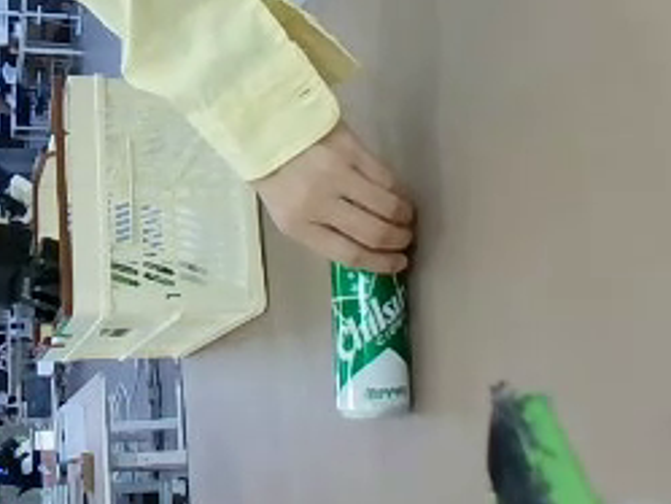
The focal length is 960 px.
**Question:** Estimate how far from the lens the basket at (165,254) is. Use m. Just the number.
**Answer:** 0.951

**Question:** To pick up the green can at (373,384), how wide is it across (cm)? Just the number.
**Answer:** 5.2

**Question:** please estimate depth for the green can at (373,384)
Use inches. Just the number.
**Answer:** 25.8

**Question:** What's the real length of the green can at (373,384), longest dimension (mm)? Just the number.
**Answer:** 101

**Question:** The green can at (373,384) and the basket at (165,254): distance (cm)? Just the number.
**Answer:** 34.6

